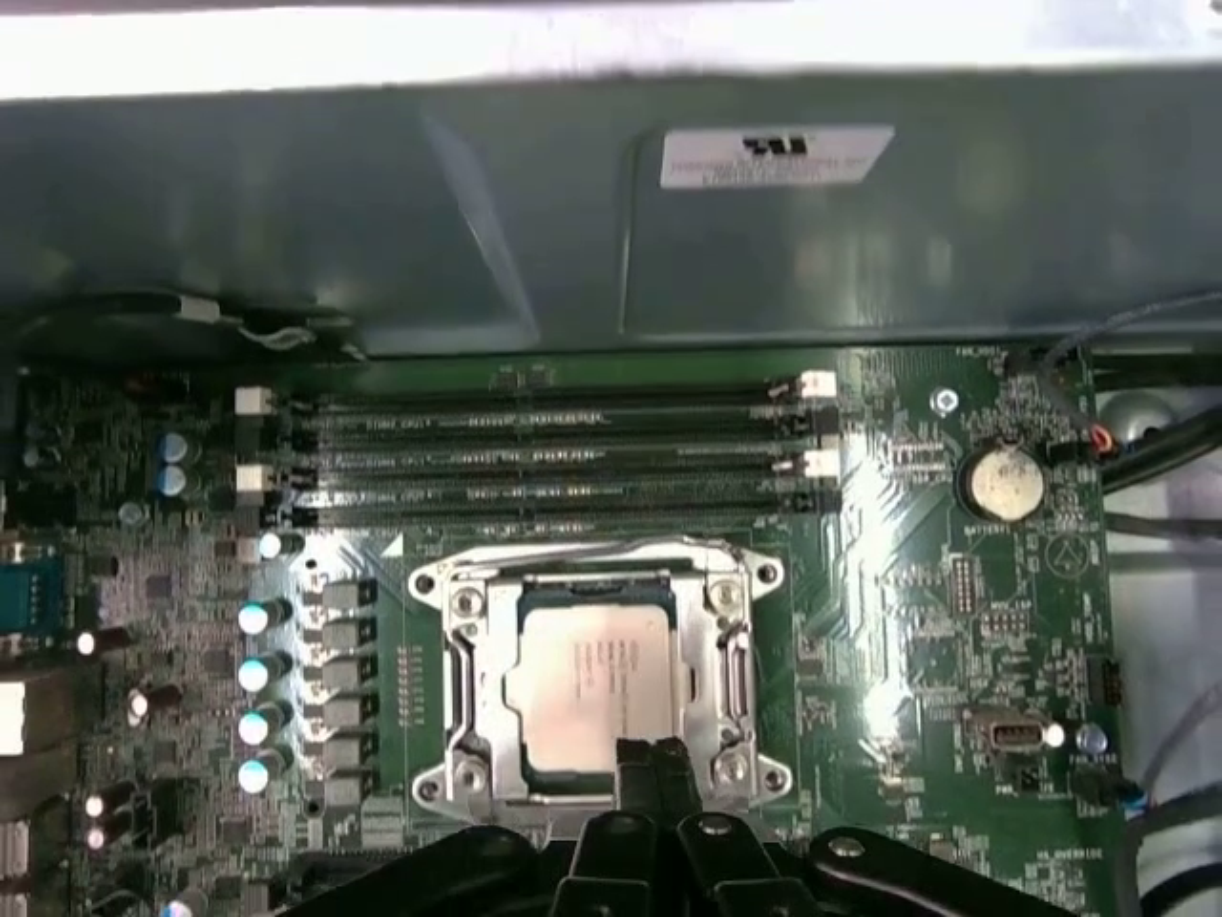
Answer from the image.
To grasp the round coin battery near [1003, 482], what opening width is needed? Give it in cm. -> 2.4 cm or so.
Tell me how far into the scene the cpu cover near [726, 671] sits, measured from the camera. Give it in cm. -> It's 20.1 cm away.
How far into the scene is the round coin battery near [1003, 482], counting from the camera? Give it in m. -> Close to 0.205 m.
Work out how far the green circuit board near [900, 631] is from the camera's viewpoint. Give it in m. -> Roughly 0.208 m.
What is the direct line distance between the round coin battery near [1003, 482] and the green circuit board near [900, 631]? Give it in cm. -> Estimated: 4.9 cm.
